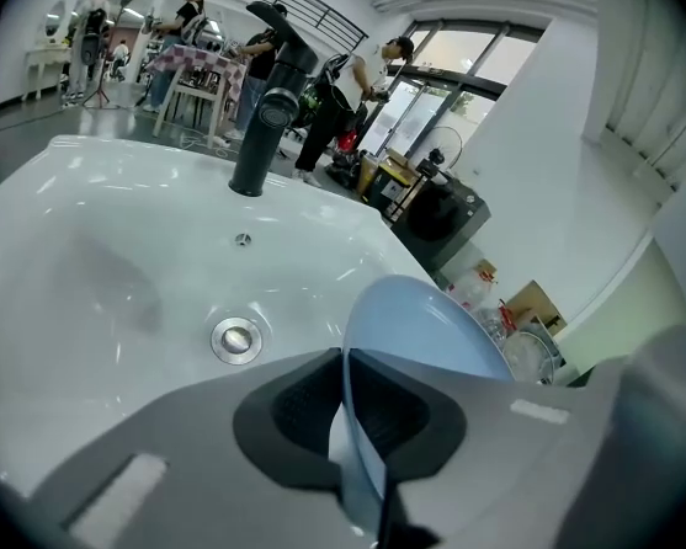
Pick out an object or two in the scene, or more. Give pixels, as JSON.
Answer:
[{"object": "drain", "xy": [237, 337]}]

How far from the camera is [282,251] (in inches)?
7.82

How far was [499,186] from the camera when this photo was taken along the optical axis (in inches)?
63.09

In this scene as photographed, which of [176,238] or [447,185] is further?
[447,185]

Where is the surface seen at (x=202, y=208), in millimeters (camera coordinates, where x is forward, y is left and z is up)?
(159, 147, 67)

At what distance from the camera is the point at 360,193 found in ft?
7.716

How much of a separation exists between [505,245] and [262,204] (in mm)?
2349

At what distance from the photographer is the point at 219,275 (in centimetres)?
14.3

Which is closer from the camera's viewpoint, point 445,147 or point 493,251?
point 493,251

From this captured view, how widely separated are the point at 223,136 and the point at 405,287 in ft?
7.196

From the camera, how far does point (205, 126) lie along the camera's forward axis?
128.3cm

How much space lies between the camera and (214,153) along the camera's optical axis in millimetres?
1157

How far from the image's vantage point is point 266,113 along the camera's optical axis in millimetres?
98

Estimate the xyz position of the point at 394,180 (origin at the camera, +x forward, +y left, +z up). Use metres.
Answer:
(1.971, -0.607, 1.094)

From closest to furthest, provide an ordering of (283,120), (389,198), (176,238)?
1. (283,120)
2. (176,238)
3. (389,198)

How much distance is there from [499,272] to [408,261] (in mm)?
2096

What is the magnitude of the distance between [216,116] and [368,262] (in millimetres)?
1710

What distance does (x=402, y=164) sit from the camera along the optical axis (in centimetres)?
228.2
